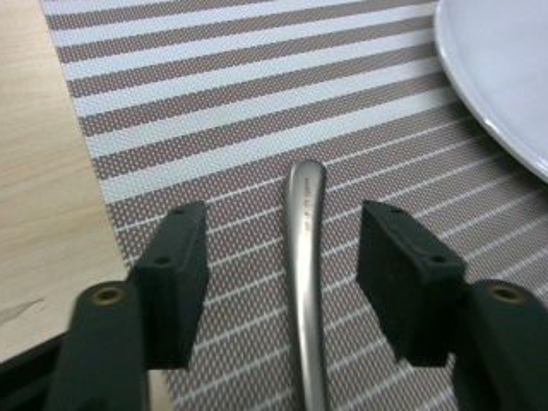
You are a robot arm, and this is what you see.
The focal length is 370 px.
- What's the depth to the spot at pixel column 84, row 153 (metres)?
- 0.149 metres, roughly.
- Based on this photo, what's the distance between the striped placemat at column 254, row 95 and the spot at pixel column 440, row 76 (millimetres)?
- 115 millimetres or so.
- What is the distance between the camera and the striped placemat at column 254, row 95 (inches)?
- Around 7.2 inches.
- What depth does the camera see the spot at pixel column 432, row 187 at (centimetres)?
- About 18.0 centimetres from the camera.
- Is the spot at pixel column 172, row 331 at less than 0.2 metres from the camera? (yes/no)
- Yes
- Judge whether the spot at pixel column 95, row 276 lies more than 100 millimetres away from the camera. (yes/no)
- Yes
